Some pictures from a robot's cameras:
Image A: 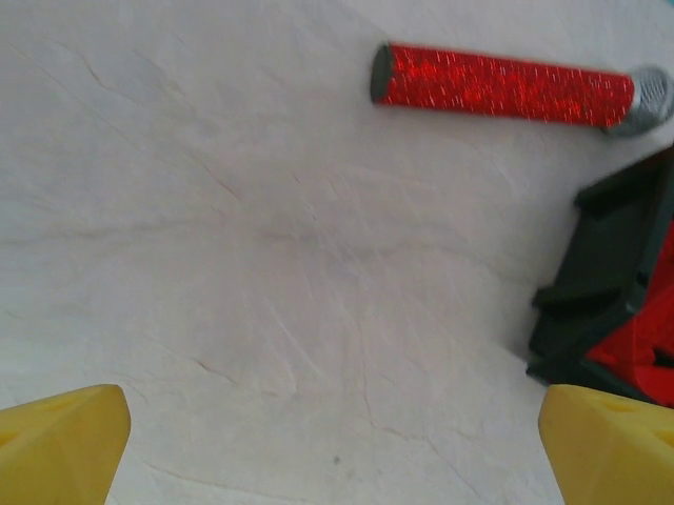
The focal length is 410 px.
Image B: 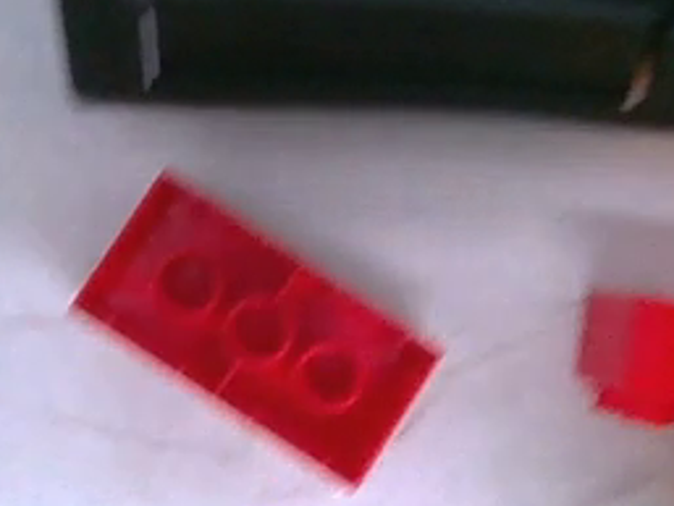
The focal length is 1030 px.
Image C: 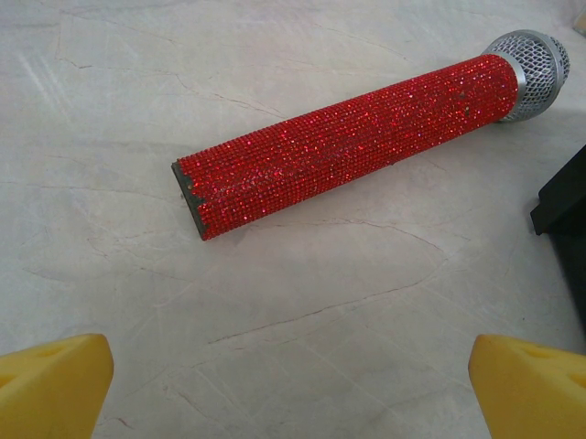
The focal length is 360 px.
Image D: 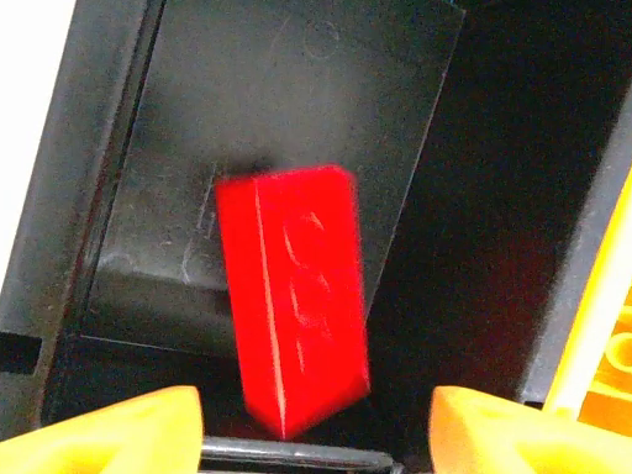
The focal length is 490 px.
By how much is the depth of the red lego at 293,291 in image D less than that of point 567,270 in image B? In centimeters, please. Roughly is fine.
9 cm.
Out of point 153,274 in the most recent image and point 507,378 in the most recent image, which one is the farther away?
Point 153,274 in the most recent image.
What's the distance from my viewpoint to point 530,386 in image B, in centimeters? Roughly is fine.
22 cm.
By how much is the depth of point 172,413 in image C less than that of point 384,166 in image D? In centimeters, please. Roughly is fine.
4 cm.
